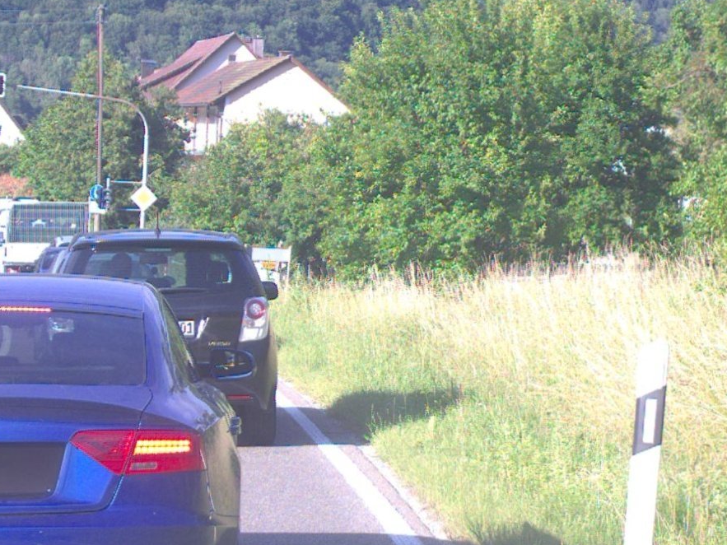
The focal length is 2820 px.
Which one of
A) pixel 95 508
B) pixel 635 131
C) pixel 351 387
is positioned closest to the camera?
pixel 95 508

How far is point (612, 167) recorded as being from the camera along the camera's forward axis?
214 ft

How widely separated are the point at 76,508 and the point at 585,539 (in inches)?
176

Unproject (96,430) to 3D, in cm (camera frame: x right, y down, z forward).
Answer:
(-85, 50, 899)

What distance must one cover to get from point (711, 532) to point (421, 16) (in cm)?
4256

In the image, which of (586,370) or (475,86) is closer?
(586,370)

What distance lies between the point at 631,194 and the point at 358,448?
4504 centimetres

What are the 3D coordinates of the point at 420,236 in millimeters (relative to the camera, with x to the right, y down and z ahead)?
(1048, -653, 51895)

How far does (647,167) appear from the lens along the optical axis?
67211 millimetres

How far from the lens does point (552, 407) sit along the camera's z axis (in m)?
22.1

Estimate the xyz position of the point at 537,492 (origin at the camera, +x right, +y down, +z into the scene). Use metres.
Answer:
(0.93, 1.18, 15.23)

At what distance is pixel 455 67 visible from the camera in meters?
53.0

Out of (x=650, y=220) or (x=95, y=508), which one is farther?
(x=650, y=220)

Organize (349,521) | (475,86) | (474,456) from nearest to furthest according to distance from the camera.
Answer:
(349,521)
(474,456)
(475,86)

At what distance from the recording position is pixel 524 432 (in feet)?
63.1

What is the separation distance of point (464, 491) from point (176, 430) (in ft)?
22.4

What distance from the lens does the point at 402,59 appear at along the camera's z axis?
178 ft

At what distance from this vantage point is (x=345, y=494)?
55.7 feet

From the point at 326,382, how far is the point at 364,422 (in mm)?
4949

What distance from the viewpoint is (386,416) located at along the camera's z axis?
23.3 meters

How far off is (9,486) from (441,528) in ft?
20.8

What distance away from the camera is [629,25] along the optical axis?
217ft
